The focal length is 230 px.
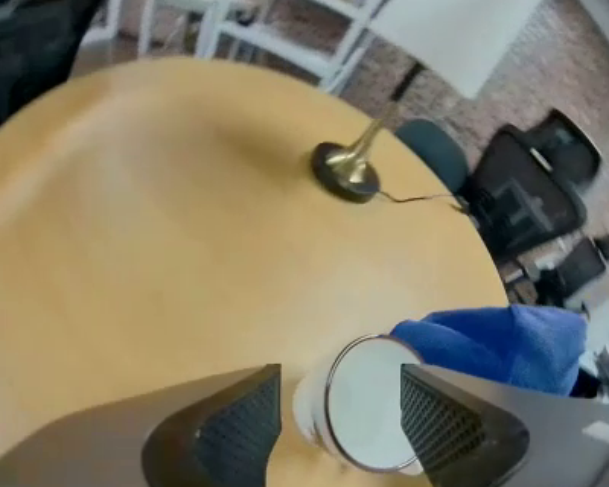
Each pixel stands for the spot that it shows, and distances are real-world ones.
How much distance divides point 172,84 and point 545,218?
3.763 ft

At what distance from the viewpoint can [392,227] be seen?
35.9cm

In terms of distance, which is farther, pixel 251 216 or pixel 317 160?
pixel 317 160

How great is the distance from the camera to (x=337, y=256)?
0.280 m

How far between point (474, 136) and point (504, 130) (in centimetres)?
141.0

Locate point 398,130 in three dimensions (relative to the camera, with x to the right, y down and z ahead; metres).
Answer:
(0.440, -0.562, 1.002)

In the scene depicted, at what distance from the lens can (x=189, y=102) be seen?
0.358 metres

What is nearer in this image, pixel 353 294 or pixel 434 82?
pixel 353 294

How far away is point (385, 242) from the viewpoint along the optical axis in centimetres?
33.0

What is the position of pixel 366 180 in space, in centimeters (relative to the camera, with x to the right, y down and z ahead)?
(10.0, -10.6, 36.3)

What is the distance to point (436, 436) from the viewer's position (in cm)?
5.7

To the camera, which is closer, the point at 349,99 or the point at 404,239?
the point at 404,239

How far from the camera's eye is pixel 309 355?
0.199 metres

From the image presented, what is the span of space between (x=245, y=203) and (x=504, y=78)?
2.390 metres

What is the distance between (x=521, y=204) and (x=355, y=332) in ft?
2.968

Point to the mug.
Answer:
(364, 405)

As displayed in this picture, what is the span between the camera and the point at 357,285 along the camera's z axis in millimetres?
265

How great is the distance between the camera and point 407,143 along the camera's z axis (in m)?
0.975
